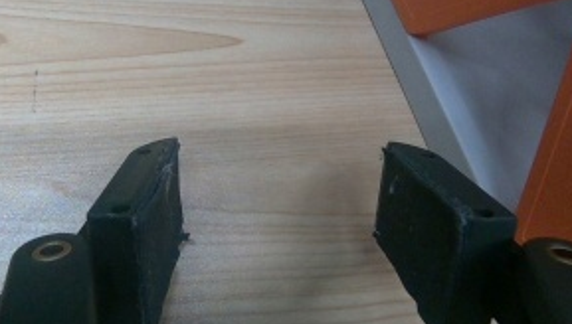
Query: Which would the camera see as farther away: point (86, 190) or point (436, 105)?
Result: Point (436, 105).
Query: Estimate how far from the lens point (432, 56) is. A rough figure will do.
Result: About 145 millimeters.
Query: Camera-to-point (410, 216) range? A rough figure will do.
Result: About 85 millimeters.
